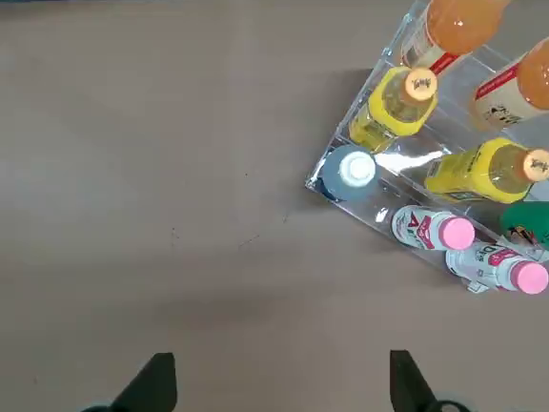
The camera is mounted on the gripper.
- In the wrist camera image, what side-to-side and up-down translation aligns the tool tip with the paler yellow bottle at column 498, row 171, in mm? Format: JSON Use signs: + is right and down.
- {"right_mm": 195, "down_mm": -83}
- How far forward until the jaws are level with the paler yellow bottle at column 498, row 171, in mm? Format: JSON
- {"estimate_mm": 212}
